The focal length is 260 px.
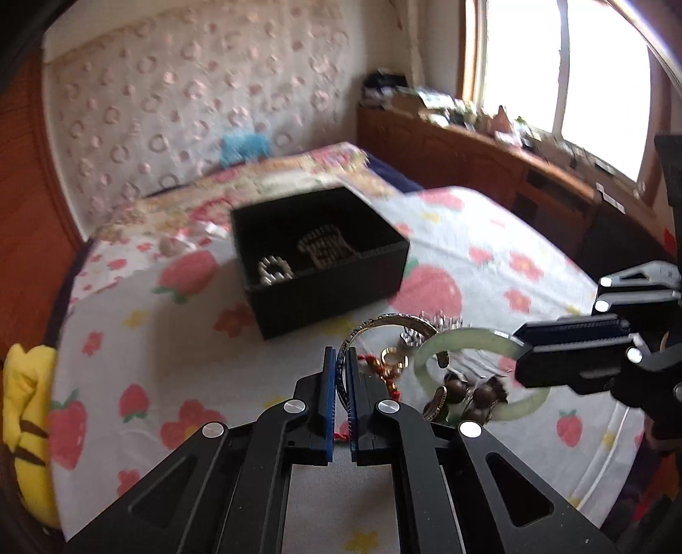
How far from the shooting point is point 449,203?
37.3 cm

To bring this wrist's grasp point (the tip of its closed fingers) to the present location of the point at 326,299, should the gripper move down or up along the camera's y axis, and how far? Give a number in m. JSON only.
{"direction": "up", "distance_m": 0.028}

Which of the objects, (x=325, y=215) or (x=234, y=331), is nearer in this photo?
(x=234, y=331)

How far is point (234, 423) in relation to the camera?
14.9 cm

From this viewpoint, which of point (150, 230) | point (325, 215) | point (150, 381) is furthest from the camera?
point (150, 230)

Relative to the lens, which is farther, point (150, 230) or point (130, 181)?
point (130, 181)

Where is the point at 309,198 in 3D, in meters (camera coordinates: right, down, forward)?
(-0.033, -0.096, 0.262)

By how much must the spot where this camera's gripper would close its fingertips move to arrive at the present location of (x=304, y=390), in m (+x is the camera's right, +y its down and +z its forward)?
(-0.013, 0.002, -0.040)

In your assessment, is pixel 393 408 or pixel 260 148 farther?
pixel 260 148

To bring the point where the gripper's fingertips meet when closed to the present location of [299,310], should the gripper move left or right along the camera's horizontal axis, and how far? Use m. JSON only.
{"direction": "left", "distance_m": 0.030}

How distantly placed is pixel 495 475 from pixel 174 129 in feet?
6.859

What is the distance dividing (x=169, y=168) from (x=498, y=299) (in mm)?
2071

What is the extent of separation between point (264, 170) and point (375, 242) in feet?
3.774

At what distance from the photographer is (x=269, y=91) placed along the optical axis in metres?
1.467

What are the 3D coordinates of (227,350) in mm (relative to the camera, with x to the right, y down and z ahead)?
(-89, 48, 189)

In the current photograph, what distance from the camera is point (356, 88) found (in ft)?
5.585

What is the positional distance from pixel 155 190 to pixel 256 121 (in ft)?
3.022

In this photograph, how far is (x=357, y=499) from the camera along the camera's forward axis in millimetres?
117

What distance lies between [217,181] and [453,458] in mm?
1356

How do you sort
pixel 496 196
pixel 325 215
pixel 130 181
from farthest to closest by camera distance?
pixel 130 181 > pixel 496 196 > pixel 325 215

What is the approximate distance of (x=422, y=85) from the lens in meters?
1.521

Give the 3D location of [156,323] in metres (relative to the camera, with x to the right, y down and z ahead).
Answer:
(-0.175, 0.032, 0.204)

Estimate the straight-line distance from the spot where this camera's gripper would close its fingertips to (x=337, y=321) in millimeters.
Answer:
83

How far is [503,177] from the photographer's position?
1061mm

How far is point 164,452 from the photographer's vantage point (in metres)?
0.125

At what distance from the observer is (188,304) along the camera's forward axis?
0.729 ft

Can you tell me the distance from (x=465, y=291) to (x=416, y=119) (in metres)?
1.657
